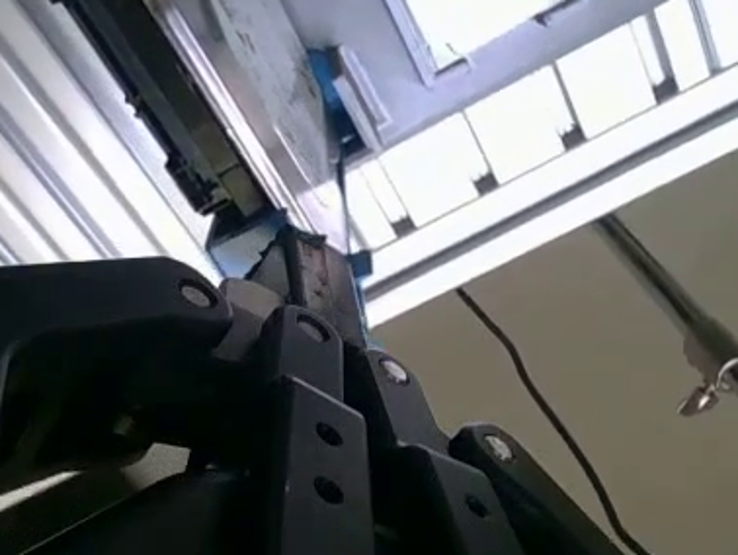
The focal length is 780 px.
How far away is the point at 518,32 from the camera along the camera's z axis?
0.300m

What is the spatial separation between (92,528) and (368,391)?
5.4cm

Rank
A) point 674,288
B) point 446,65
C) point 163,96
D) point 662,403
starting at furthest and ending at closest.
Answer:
1. point 662,403
2. point 674,288
3. point 446,65
4. point 163,96

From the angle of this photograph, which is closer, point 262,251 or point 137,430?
point 137,430

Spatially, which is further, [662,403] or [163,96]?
[662,403]

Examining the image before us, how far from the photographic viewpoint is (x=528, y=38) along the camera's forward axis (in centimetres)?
30.2

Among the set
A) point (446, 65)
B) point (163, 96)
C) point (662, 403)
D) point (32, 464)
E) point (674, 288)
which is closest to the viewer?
point (32, 464)

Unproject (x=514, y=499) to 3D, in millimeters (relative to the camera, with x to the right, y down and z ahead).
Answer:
(20, 30, 108)

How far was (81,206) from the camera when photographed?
0.322 meters

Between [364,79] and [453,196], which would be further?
[453,196]

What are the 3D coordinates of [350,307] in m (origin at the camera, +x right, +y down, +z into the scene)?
(-0.004, 0.006, 0.142)

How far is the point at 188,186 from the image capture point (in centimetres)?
15.9

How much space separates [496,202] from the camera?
13.55 inches

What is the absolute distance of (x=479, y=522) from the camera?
0.091 meters

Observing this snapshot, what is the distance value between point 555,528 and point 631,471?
1.540 metres

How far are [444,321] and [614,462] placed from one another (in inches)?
18.51

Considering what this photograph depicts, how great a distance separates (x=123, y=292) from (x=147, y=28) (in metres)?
0.065

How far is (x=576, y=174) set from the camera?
1.122ft

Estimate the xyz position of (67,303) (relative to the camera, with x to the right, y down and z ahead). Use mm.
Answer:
(-37, 3, 92)

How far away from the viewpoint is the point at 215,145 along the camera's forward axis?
0.510 ft

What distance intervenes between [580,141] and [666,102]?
0.116 ft

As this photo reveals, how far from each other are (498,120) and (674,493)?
1.406 m

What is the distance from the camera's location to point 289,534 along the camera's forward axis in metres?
0.074
